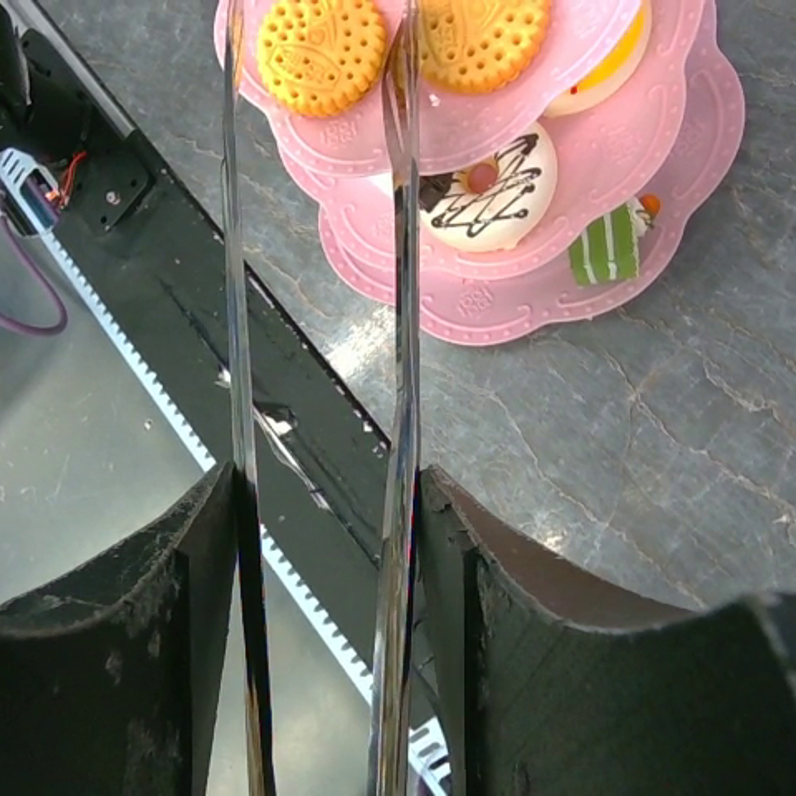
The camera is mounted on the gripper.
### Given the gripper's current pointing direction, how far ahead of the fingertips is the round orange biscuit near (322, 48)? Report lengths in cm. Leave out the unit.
16.4

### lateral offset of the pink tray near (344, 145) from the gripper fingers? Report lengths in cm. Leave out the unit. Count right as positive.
0.7

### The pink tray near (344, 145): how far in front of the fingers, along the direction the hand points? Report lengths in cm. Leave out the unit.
14.0

